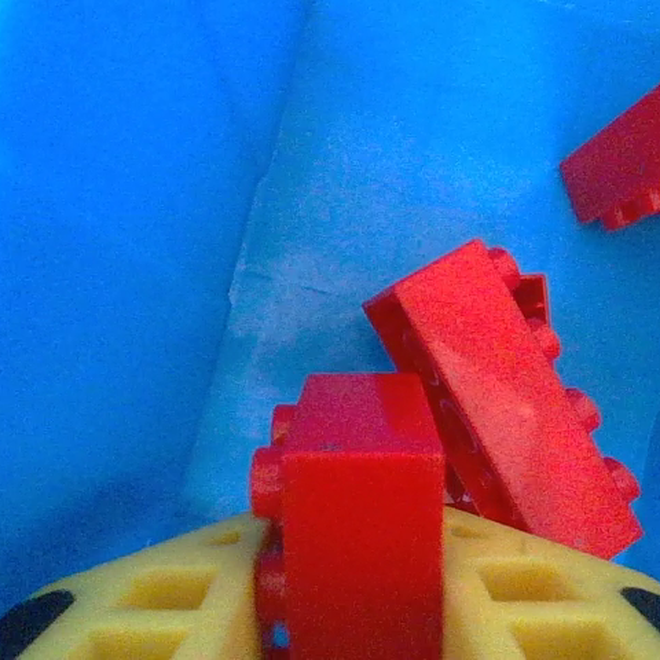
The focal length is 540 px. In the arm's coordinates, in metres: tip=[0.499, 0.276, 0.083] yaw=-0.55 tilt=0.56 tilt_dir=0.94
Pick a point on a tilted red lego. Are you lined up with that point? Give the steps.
Tilted red lego: pixel (505, 400)
Spot straight below the gripper: (347, 533)
Gap right in the picture ≈ 0.029 m
Gap up in the picture ≈ 0.022 m
Picture right, in the arm's axes = (cos(yaw), sin(yaw)) = (cos(-0.55), sin(-0.55)) = (0.853, -0.523)
Picture up, in the arm's axes = (-sin(yaw), cos(yaw)) = (0.523, 0.853)
Move = gap right * picture right + gap up * picture up = 0.029 * (0.853, -0.523) + 0.022 * (0.523, 0.853) = (0.036, 0.004) m
New position = tip + move = (0.499, 0.276) + (0.036, 0.004) = (0.535, 0.280) m
Distance to move = sqrt(0.036^2 + 0.004^2) = 0.036 m
Lined up (within 0.02 m)? 0.036 >= 0.02, so no
